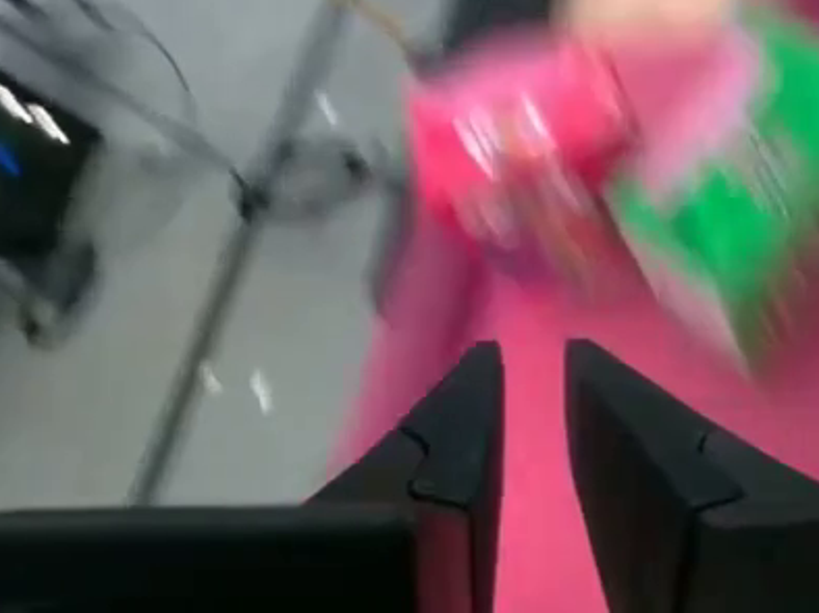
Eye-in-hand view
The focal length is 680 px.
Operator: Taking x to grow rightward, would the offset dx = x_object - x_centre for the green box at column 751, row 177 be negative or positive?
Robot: positive
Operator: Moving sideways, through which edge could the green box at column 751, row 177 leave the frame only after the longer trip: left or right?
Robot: left
